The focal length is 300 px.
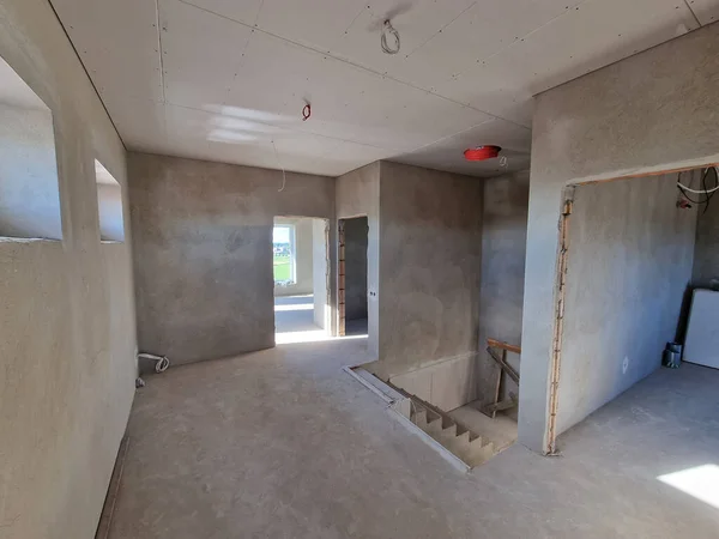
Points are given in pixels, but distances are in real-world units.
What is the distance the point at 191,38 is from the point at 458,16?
1310mm

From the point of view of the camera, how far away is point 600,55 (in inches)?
65.2

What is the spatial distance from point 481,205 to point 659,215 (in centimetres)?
215

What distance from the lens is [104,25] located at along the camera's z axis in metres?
1.44

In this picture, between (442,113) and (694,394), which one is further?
(694,394)

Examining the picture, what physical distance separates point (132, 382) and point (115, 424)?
3.06ft

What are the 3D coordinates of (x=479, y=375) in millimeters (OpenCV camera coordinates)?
(2078, 1830, 5211)

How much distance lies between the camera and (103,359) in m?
1.87

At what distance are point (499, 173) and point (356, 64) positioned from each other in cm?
356

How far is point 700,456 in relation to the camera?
2.19m

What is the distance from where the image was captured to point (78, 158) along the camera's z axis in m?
1.57

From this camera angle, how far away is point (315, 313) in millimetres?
5812

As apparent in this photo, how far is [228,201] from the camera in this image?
3928 mm

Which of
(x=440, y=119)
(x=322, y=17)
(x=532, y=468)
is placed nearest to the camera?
(x=322, y=17)

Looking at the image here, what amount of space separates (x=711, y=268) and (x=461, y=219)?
10.3 feet

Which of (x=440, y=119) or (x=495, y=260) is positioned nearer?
(x=440, y=119)

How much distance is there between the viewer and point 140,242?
11.4 feet

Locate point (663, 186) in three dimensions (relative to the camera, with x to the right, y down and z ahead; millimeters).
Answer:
(3187, -874, 3168)

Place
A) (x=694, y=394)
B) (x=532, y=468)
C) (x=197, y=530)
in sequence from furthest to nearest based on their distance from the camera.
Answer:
(x=694, y=394) > (x=532, y=468) > (x=197, y=530)

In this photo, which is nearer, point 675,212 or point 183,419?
point 183,419

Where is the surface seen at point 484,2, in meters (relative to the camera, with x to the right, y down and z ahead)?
(0.54, -1.15, 1.30)

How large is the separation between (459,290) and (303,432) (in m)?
3.28

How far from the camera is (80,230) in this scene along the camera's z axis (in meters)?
1.54
